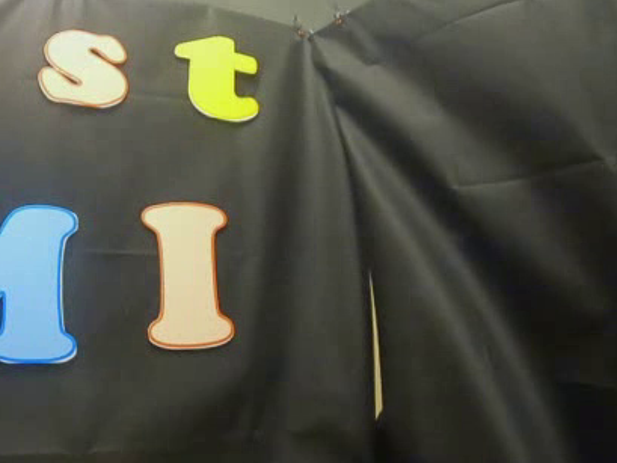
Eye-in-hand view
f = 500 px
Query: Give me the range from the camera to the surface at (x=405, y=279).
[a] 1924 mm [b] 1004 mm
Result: b
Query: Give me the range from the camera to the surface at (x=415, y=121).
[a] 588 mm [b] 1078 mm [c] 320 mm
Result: b
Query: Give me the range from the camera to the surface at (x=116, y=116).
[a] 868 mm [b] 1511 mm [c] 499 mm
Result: a
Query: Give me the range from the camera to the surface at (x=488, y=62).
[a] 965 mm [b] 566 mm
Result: a
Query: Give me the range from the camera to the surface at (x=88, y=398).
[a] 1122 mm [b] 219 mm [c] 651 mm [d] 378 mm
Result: c
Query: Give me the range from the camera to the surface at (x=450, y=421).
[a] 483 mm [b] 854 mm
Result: b
